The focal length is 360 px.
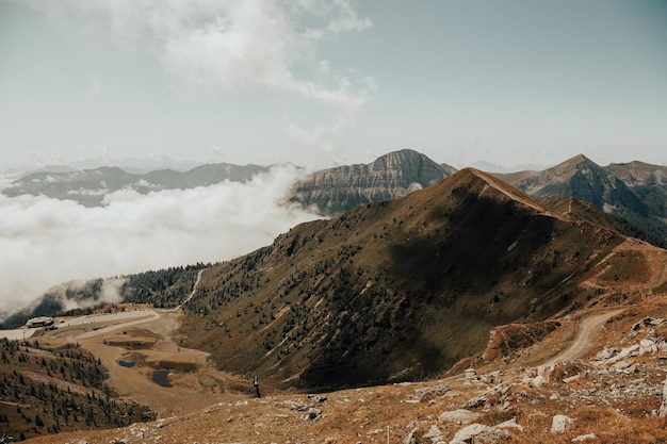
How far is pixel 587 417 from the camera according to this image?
95.9 ft

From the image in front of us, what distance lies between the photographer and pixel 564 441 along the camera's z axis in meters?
26.0

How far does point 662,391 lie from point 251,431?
172 feet

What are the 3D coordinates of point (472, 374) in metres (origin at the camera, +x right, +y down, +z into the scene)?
(28.39, 31.11, 73.50)

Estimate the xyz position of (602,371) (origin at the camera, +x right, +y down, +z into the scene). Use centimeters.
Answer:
(3473, 1925, 4647)

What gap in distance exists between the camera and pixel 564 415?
98.5 ft

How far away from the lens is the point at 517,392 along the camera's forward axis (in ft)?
133

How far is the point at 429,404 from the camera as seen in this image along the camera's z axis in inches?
2092

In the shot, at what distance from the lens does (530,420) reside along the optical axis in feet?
105

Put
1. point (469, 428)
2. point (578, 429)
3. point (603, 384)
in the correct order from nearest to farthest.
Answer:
point (578, 429)
point (469, 428)
point (603, 384)

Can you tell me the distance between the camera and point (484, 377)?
7100 centimetres

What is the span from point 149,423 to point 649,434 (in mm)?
80852

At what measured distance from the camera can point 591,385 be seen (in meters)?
40.6

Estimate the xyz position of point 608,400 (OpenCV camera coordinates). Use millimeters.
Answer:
(25702, 16704, 33594)

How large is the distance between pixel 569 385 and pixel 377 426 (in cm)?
2362

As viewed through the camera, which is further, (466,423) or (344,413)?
(344,413)

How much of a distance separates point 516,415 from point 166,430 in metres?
60.1

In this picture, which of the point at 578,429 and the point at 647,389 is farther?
the point at 647,389

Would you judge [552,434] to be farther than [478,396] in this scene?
No

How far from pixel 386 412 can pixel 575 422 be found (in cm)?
2905

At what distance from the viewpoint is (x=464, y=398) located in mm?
50250

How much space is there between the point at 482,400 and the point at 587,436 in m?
19.0

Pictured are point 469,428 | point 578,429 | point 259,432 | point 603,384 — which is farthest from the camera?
point 259,432
